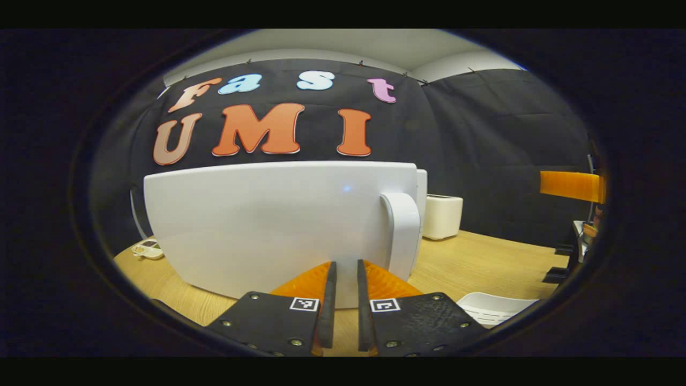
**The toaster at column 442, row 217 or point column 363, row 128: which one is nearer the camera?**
The toaster at column 442, row 217

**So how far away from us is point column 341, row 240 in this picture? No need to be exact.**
Around 6 inches

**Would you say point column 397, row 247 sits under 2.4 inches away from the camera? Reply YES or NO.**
NO

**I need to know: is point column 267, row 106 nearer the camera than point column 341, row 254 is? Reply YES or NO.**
NO

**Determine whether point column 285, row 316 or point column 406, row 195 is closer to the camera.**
Point column 285, row 316

